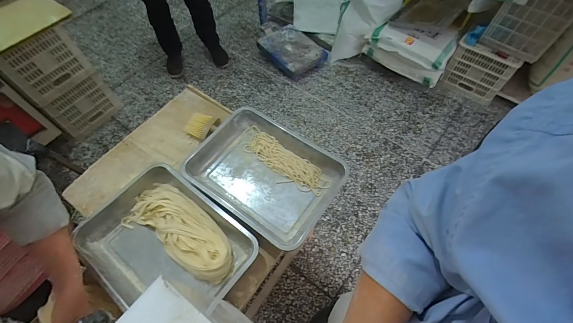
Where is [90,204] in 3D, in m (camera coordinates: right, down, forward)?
(-0.528, 0.117, 0.778)

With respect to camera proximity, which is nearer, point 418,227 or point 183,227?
point 418,227

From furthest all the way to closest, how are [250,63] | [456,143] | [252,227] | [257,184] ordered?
[250,63], [456,143], [257,184], [252,227]

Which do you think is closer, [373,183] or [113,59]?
[373,183]

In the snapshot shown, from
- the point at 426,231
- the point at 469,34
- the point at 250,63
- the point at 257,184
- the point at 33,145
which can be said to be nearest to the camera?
the point at 426,231

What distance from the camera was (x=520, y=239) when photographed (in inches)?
6.79

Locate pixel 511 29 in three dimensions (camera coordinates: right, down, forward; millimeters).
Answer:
(1061, -622, 1358)

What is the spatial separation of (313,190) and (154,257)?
0.439 metres

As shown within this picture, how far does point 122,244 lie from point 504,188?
0.807 metres

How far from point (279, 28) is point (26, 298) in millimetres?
1810

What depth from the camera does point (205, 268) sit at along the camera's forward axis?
2.148ft

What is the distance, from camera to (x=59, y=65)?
1.320 metres

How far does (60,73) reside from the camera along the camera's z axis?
1.346 metres

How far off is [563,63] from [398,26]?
2.495ft

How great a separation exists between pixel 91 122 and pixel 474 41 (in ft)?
6.771

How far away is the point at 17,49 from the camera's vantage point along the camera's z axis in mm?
1170

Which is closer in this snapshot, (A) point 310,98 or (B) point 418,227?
(B) point 418,227

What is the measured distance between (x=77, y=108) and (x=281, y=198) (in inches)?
52.58

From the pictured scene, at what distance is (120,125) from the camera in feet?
5.452

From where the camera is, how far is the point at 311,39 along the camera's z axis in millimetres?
1842

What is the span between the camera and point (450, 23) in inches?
57.09

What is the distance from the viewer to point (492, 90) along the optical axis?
1.575 metres

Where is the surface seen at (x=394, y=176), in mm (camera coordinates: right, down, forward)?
(561, 79, 1491)
